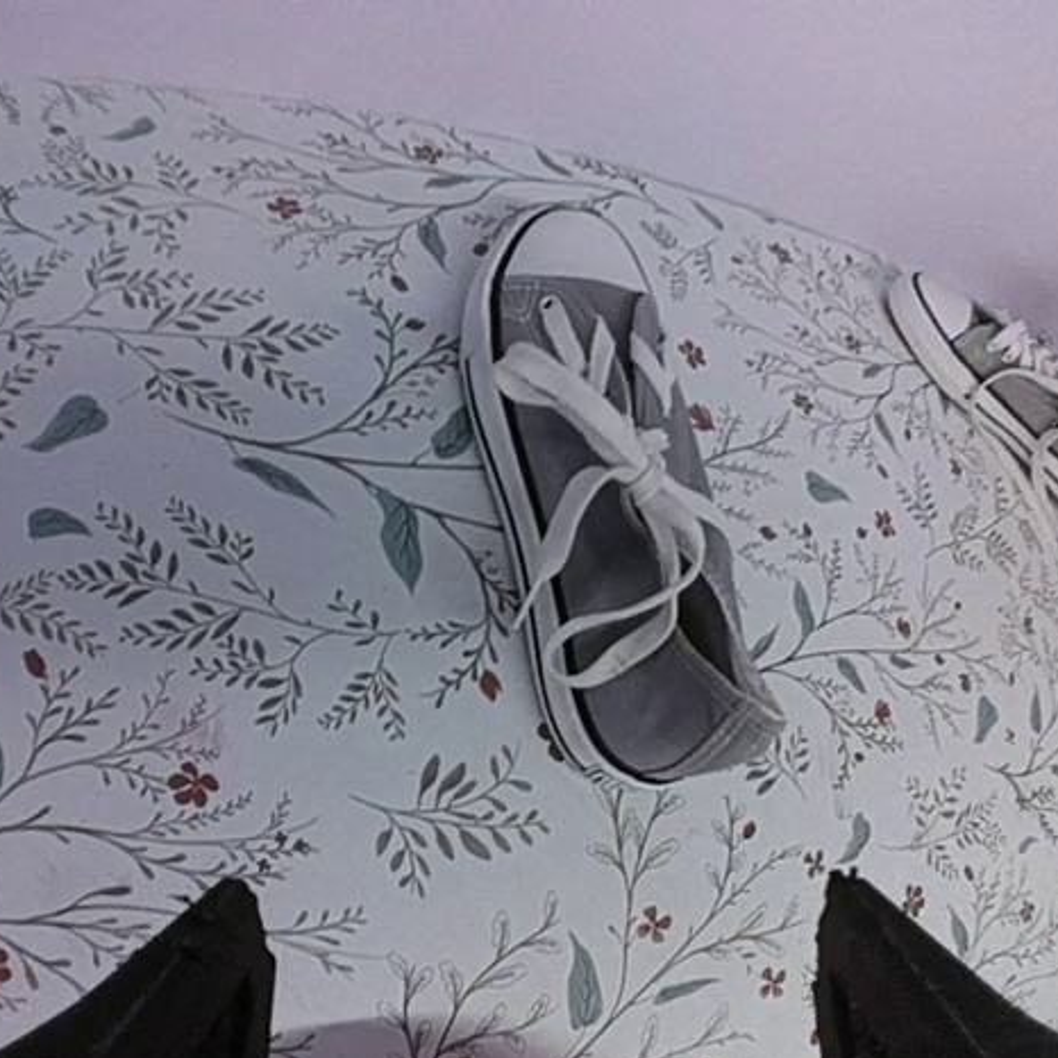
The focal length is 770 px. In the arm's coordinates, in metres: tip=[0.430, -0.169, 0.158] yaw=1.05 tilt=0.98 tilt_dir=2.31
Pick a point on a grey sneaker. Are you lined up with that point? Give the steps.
Grey sneaker: pixel (650, 686)
Where the gripper would land if lowered vertically: (338, 903)
Error right in the image: about 0.088 m
Error up in the image: about 0.071 m
Image right, in the arm's axes = (cos(yaw), sin(yaw)) = (cos(1.05), sin(1.05)) = (0.498, 0.867)
Image up, in the arm's axes = (-sin(yaw), cos(yaw)) = (-0.867, 0.498)
Move = error right * image right + error up * image up = 0.088 * (0.498, 0.867) + 0.071 * (-0.867, 0.498) = (-0.018, 0.112) m
New position = tip + move = (0.430, -0.169) + (-0.018, 0.112) = (0.412, -0.057) m
Length of the move = sqrt((-0.018)^2 + 0.112^2) = 0.113 m
Lined up (within 0.02 m)? 0.113 >= 0.02, so no
